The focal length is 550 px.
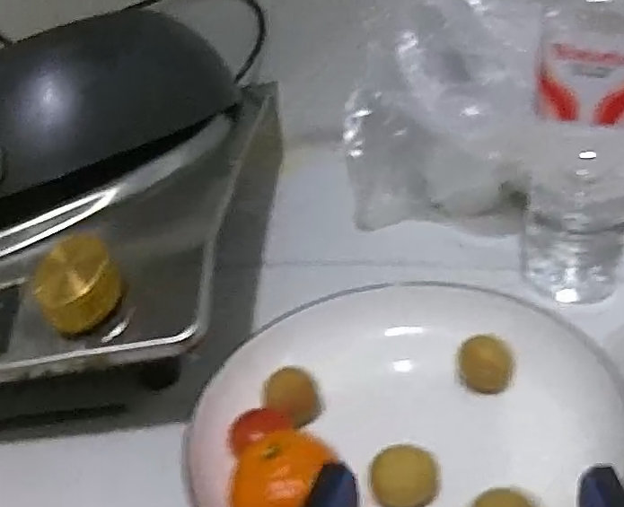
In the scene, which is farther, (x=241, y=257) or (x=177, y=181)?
(x=241, y=257)

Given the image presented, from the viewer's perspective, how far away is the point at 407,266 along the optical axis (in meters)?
0.36

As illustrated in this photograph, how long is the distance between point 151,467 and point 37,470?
2.87 inches

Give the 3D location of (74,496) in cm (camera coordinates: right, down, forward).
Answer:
(-12.3, 10.8, 23.2)

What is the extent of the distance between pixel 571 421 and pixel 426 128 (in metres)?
0.22

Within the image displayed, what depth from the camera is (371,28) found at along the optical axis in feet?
1.26

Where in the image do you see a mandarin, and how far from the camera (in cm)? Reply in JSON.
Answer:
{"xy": [275, 481], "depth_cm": 16.8}

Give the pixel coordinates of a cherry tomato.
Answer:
[254,429]

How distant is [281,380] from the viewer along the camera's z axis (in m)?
0.23

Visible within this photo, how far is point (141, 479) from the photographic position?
0.23 metres

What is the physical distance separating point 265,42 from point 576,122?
0.42 meters

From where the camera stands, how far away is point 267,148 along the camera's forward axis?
0.63 metres

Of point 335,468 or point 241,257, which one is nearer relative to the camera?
point 335,468

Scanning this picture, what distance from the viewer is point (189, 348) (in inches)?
8.68

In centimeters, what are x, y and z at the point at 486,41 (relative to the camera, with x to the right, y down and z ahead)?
(9.6, -13.0, 30.2)

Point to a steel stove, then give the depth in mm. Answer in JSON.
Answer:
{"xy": [109, 266], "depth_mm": 223}

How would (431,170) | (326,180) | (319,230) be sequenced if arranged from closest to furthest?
(431,170) < (319,230) < (326,180)

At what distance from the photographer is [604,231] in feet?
0.91

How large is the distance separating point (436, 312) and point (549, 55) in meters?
0.14

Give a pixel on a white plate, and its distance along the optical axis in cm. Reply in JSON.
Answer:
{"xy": [540, 409], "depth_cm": 21.8}

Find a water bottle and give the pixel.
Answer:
(584,122)

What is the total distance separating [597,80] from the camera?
235 mm
